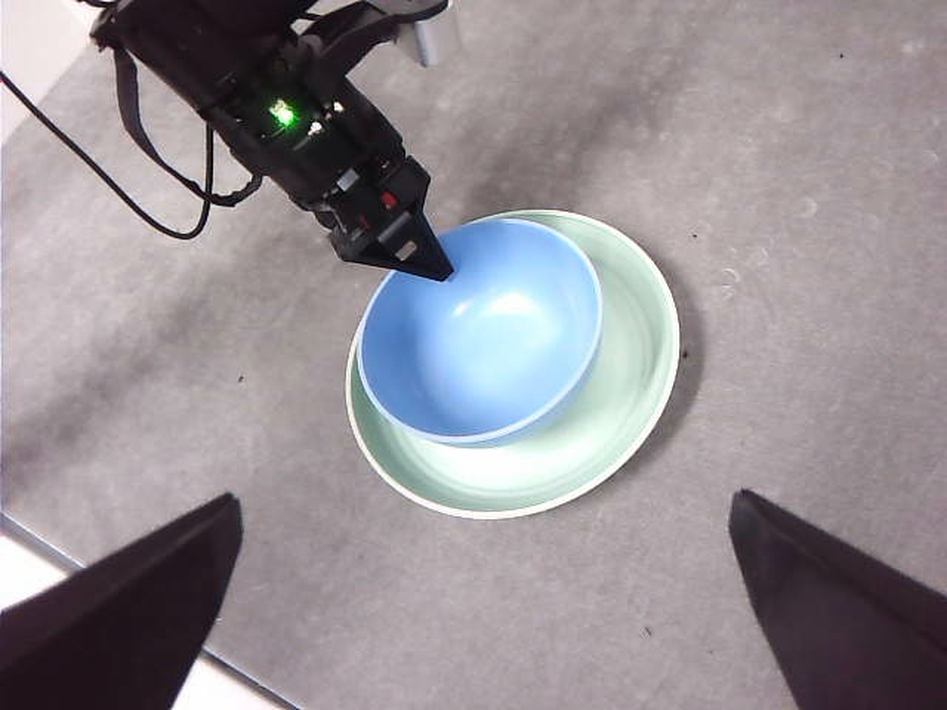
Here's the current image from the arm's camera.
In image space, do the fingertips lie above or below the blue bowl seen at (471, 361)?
below
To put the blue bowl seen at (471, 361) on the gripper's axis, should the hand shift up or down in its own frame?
down
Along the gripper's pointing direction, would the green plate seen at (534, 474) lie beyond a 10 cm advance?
yes
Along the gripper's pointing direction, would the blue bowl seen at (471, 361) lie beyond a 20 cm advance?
yes
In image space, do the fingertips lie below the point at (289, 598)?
no
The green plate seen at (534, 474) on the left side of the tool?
no
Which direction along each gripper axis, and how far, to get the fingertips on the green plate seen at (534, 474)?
2.7 cm to the right, 12.3 cm down and 21.4 cm forward
